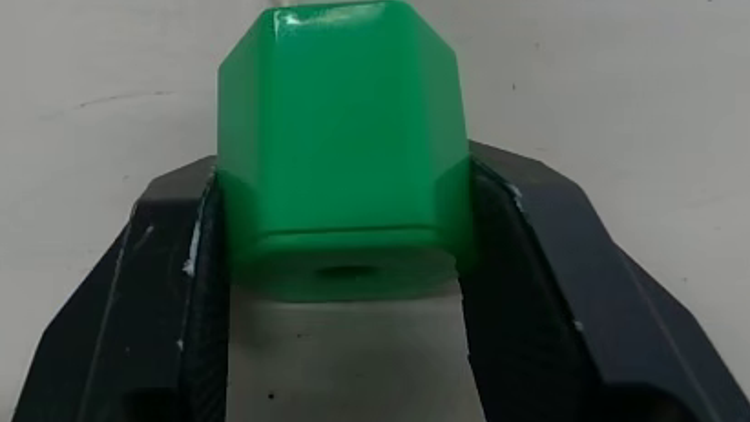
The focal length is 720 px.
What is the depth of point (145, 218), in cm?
7.5
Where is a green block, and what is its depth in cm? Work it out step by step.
Pixel: (343, 132)
Edge pixels: (219, 158), (467, 145)
Size in pixels = sqrt((467 - 219)**2 + (158 - 145)**2) = 248 px
Physical size ~ 3.0 cm
Depth = focal length * physical size / size in pixels = 720 * 3.0 / 248 = 8.7 cm
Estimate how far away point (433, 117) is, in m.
0.081
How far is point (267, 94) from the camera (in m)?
0.082
